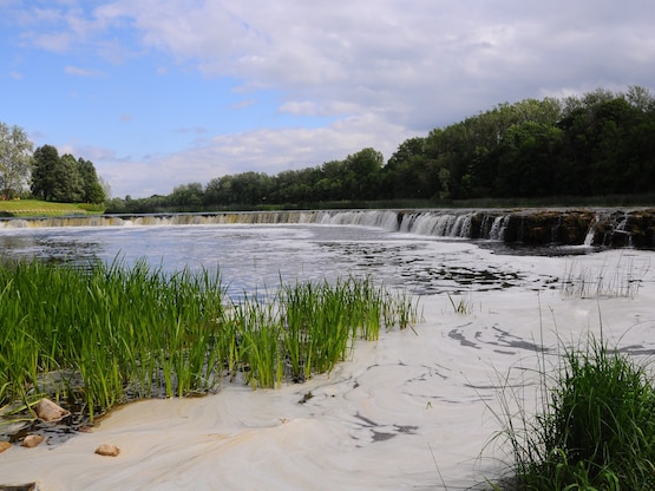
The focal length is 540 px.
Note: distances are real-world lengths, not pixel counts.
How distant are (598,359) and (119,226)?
48.6 m

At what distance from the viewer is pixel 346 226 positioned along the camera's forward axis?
4276 cm

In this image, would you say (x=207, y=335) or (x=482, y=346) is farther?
(x=482, y=346)

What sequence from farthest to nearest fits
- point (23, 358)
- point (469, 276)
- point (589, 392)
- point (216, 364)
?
point (469, 276), point (216, 364), point (23, 358), point (589, 392)

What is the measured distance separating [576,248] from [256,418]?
18.8m

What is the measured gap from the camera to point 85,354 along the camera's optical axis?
4114 mm

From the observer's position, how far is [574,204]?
41.2 metres

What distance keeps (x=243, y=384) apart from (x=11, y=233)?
4024cm

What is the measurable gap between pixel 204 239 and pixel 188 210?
51.3 metres

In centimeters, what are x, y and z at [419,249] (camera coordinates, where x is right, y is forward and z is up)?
(355, 2061, -16)

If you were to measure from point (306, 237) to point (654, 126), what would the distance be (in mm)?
33290

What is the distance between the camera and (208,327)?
511 cm

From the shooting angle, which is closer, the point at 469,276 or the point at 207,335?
the point at 207,335

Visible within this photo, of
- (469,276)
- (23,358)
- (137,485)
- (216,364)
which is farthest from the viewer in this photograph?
(469,276)

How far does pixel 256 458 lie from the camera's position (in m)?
3.35

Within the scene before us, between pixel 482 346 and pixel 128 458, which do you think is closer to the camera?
pixel 128 458

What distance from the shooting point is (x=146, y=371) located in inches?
196

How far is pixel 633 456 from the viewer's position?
225 centimetres

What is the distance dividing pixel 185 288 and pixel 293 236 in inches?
942

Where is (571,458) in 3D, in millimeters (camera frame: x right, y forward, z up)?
(1133, 2461, -988)

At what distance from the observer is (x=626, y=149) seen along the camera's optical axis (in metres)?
46.0

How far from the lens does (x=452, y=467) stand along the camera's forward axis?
305cm

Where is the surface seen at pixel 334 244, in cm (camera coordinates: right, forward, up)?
(32, 2370, 2)
